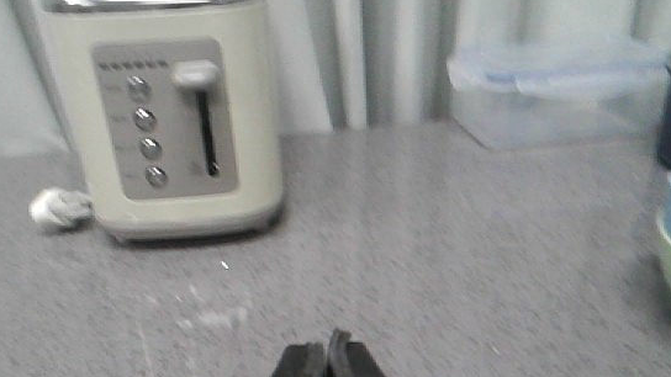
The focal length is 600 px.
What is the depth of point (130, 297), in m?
0.416
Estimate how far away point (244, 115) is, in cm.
42.3
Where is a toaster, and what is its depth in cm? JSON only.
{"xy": [163, 58], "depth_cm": 39.4}
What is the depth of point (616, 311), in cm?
37.9
